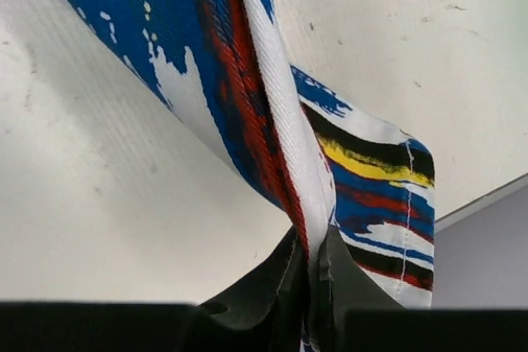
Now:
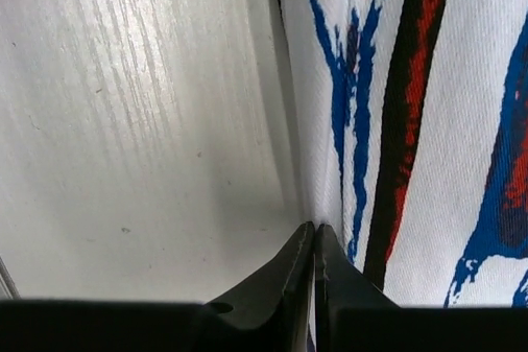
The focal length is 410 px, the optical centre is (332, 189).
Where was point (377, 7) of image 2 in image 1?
out of view
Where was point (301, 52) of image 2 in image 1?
out of view
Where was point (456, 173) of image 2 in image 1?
out of view
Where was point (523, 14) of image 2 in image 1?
out of view
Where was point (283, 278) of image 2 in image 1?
on the gripper
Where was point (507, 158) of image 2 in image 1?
out of view
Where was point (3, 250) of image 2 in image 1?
out of view
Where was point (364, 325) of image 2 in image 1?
on the gripper
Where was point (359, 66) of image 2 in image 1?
out of view
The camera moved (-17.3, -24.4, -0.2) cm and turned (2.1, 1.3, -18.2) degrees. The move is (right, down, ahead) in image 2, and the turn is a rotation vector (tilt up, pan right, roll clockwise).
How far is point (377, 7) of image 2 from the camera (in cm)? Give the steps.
Match in image 1: out of view, so can't triangulate
Depth ≈ 11.9 cm
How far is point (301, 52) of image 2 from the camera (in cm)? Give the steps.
Match in image 1: out of view, so can't triangulate
Depth ≈ 12.1 cm
